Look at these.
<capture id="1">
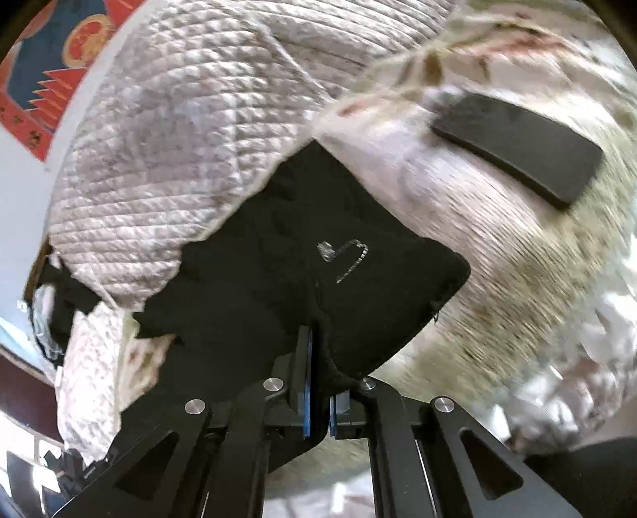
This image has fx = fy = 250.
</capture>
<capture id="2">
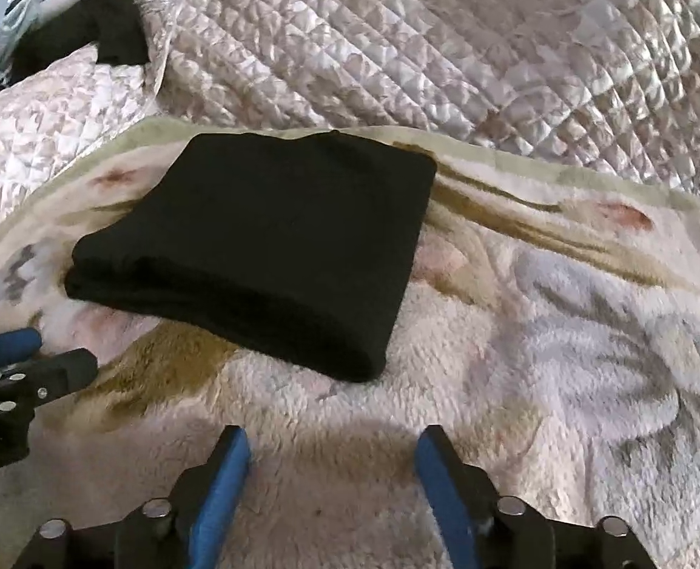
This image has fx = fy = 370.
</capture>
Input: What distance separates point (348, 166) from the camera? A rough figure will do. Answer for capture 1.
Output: 28 cm
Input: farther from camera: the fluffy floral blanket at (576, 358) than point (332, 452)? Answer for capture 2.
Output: Yes
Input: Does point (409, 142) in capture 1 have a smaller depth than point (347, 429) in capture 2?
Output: No
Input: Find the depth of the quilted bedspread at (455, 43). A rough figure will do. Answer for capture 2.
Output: 36 cm
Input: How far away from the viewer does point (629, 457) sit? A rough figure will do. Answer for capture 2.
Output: 10 cm
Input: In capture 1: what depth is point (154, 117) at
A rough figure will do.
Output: 37 cm
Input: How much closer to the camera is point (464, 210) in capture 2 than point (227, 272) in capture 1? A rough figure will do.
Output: 7 cm
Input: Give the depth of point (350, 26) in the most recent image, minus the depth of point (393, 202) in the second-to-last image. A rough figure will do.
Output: 18 cm
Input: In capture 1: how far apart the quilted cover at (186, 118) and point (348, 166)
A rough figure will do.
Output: 35 cm
